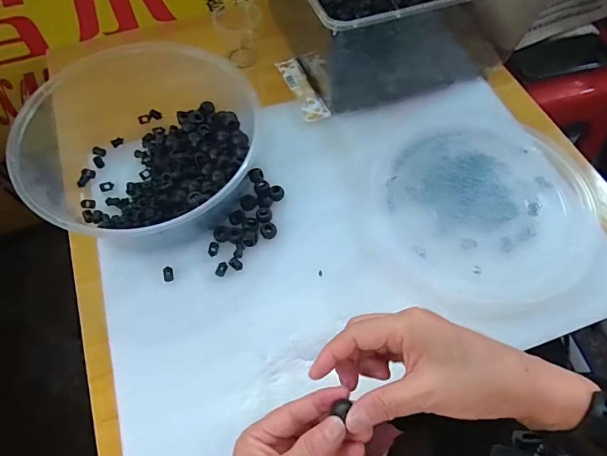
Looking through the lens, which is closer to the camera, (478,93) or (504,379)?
(504,379)

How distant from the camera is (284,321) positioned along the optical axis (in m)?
0.42

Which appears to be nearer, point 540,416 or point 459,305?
point 540,416

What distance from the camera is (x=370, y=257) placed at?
17.59 inches

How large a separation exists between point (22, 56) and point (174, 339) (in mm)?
531

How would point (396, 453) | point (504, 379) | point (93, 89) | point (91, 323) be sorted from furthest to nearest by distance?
point (396, 453), point (93, 89), point (91, 323), point (504, 379)

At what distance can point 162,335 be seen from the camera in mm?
414

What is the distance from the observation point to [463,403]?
267 mm

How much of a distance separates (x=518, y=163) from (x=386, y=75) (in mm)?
201

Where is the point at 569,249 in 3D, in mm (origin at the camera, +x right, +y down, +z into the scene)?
(287, 23, 448)

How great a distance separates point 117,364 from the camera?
1.309 ft

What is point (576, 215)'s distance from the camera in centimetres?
46.9

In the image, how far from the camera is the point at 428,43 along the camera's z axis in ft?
1.85

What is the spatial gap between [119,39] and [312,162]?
40.4cm

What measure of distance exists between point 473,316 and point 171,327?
30.6 cm

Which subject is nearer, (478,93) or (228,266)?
(228,266)

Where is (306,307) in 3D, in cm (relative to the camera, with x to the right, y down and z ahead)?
(0.3, 8.2, 42.8)

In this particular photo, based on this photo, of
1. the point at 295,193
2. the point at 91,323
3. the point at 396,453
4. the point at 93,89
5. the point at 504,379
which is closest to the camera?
the point at 504,379

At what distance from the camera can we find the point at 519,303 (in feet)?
1.41

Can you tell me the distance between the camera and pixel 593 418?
261mm

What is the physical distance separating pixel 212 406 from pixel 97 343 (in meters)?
0.13

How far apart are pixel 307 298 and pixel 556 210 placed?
299 millimetres

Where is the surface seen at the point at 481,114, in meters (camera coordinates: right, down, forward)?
(0.234, -0.149, 0.545)
